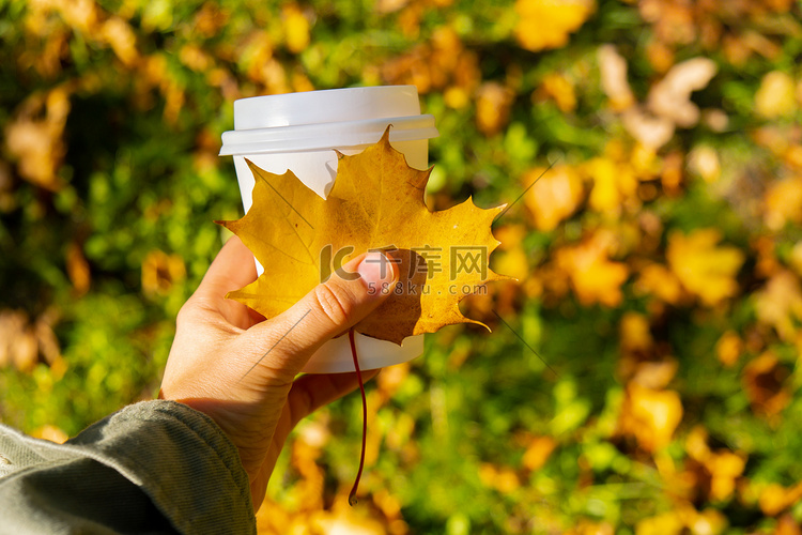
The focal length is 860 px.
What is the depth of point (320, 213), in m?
0.35
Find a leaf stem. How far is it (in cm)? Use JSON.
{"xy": [364, 418], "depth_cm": 39.9}
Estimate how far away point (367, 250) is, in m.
0.36
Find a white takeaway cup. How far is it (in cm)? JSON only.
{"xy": [314, 165], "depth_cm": 35.7}
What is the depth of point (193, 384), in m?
0.37
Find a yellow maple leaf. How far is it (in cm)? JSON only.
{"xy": [363, 228], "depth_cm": 35.8}
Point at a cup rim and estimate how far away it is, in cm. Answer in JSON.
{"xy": [326, 135], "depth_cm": 35.0}
